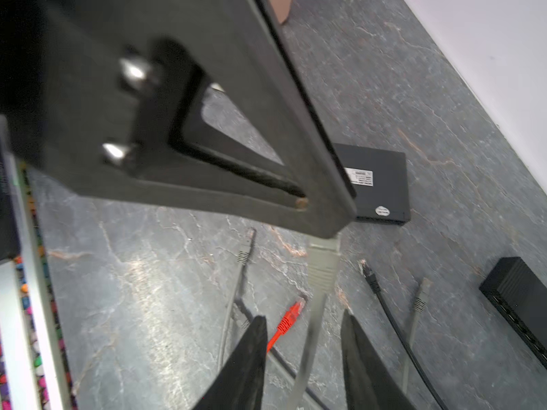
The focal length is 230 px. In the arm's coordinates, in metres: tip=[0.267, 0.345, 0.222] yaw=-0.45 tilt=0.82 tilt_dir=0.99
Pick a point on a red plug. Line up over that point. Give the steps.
Red plug: at (291, 315)
Spot straight below the gripper: (276, 300)
Error right in the image ≈ 0.018 m
Error up in the image ≈ -0.015 m
Image right, in the arm's axes = (cos(yaw), sin(yaw)) = (cos(-0.45), sin(-0.45)) = (0.900, -0.435)
Image up, in the arm's axes = (-sin(yaw), cos(yaw)) = (0.435, 0.900)
Move = error right × image right + error up × image up = 0.018 × (0.900, -0.435) + (-0.015) × (0.435, 0.900) = (0.010, -0.021) m
New position = tip + move = (0.267, 0.345) + (0.010, -0.021) = (0.277, 0.324) m
Length of the move = √(0.010² + (-0.021)²) = 0.023 m
Lined up before the move (within 0.02 m)? 0.023 ≥ 0.02, so no
